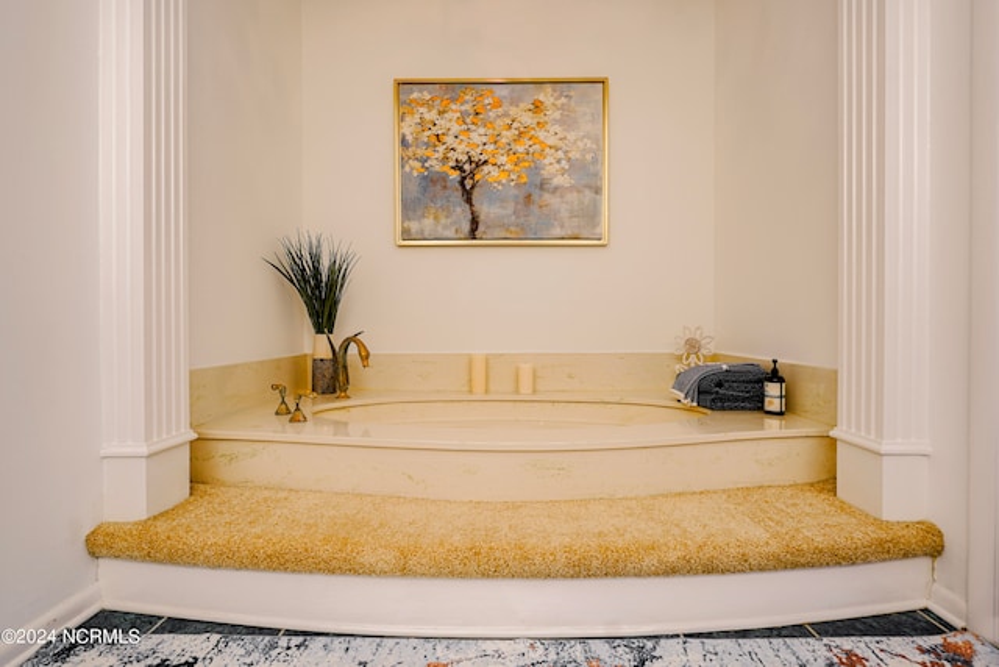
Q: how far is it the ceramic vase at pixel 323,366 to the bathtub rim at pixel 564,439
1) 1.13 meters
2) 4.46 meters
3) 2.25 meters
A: 1) 1.13 meters
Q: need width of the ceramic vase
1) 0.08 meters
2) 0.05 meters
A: 1) 0.08 meters
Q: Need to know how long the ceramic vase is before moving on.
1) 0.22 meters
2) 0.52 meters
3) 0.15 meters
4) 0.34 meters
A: 1) 0.22 meters
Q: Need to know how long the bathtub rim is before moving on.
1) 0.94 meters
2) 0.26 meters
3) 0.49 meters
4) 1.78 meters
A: 4) 1.78 meters
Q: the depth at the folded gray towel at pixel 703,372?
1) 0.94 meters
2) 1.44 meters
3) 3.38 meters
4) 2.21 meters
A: 4) 2.21 meters
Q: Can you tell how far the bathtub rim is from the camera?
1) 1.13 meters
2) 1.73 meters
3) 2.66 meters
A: 2) 1.73 meters
